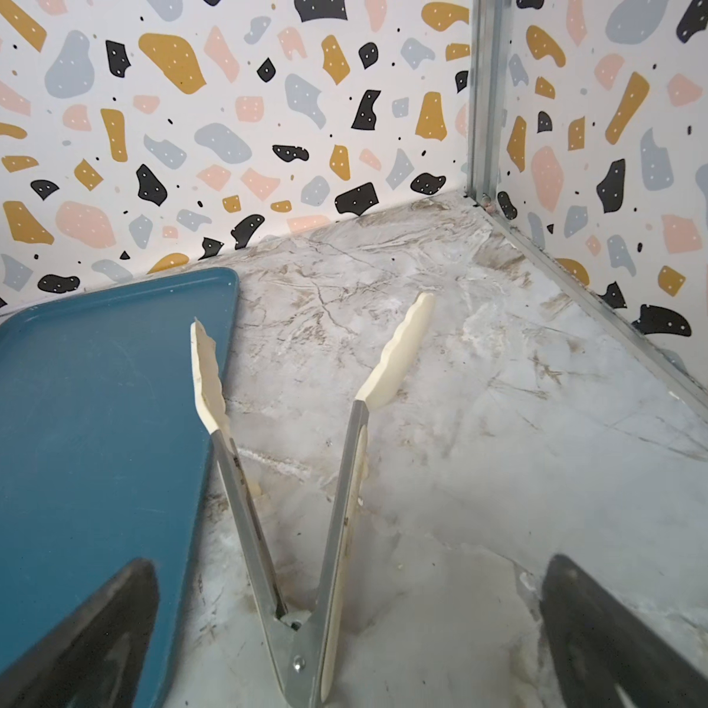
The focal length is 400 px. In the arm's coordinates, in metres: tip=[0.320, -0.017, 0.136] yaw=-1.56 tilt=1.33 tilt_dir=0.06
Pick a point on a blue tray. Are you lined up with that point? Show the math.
Blue tray: pixel (49, 468)
Where the gripper would land, going straight down: (392, 697)
Offset right in the picture ≈ -0.235 m
Offset up in the picture ≈ 0.127 m
Picture right, in the arm's axes = (cos(yaw), sin(yaw)) = (cos(-1.56), sin(-1.56)) = (0.011, -1.000)
Picture up, in the arm's axes = (-sin(yaw), cos(yaw)) = (1.000, 0.011)
Move = offset right · picture right + offset up · picture up = -0.235 · (0.011, -1.000) + 0.127 · (1.000, 0.011) = (0.124, 0.236) m
New position = tip + move = (0.320, -0.017) + (0.124, 0.236) = (0.444, 0.219) m
Distance to move = √(0.124² + 0.236²) = 0.267 m
Lined up (within 0.02 m)? 0.267 ≥ 0.02, so no
